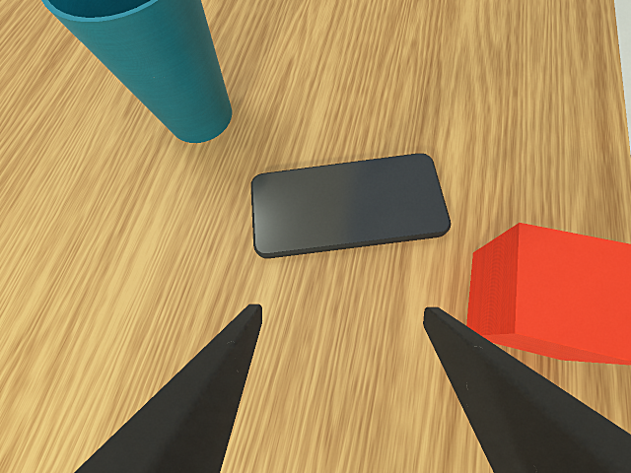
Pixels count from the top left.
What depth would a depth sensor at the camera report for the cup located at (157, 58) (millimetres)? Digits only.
174
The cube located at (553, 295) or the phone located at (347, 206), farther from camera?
phone
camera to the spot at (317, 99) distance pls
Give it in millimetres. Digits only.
265
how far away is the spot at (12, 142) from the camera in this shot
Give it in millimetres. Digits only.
269
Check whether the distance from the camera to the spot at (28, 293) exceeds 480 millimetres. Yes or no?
no
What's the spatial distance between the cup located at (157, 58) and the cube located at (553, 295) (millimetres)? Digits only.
245
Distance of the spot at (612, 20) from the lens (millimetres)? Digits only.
276
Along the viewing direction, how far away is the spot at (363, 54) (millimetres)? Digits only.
279
